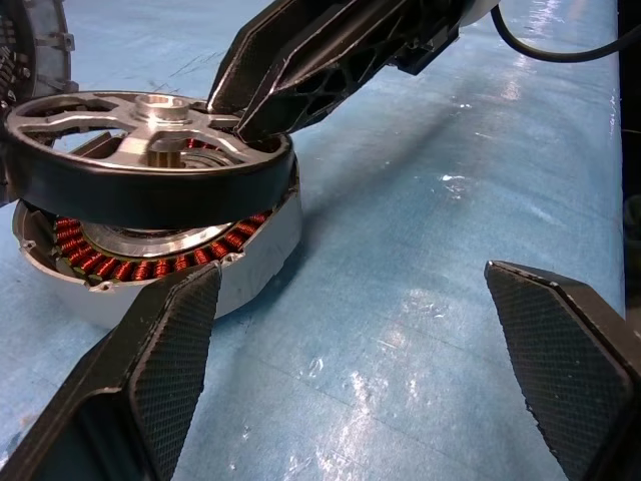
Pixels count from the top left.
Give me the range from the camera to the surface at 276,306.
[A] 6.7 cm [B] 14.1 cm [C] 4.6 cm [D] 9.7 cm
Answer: B
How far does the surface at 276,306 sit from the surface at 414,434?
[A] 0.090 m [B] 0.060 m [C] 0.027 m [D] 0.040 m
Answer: B
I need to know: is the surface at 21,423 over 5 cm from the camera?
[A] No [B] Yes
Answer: B
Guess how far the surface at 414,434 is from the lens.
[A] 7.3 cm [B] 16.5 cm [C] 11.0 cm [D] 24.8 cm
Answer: C
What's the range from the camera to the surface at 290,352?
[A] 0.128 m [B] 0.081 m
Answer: A
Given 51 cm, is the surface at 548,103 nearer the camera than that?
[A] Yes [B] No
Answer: A
